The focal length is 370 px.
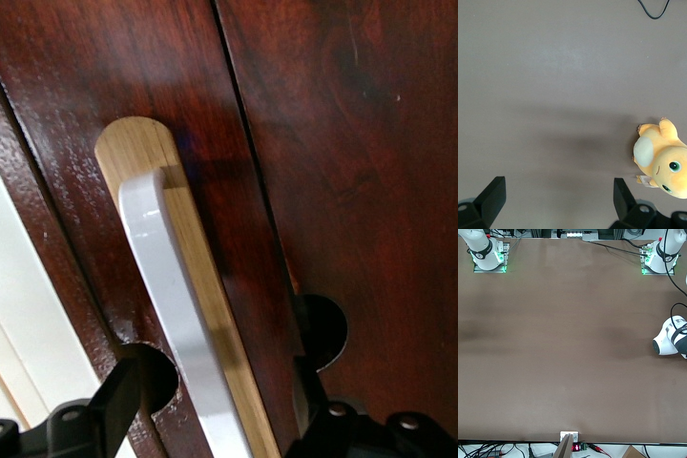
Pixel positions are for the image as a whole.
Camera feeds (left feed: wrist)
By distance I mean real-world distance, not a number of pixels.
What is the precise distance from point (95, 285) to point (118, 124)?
0.069 metres

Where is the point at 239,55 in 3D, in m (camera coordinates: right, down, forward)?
(0.004, -0.064, 0.137)

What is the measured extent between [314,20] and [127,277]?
0.125m

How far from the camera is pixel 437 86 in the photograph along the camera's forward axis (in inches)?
5.68

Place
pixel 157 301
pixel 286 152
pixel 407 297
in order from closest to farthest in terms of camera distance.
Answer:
1. pixel 157 301
2. pixel 286 152
3. pixel 407 297

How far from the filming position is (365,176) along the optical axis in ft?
0.499

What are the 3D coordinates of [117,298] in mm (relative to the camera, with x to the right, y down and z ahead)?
(-49, 31, 162)

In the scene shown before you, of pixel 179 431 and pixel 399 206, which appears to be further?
pixel 179 431

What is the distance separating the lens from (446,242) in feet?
0.533

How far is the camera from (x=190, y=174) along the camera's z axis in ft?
0.488

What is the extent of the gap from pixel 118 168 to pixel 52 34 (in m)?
0.051

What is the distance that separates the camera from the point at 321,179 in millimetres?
152

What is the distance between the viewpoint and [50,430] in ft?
0.336

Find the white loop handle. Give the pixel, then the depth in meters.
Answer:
(174,314), 0.129 meters

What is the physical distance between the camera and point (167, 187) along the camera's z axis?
146mm

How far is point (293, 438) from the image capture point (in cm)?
18.7

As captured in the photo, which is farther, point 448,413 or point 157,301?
point 448,413

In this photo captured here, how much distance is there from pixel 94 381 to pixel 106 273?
0.182 ft
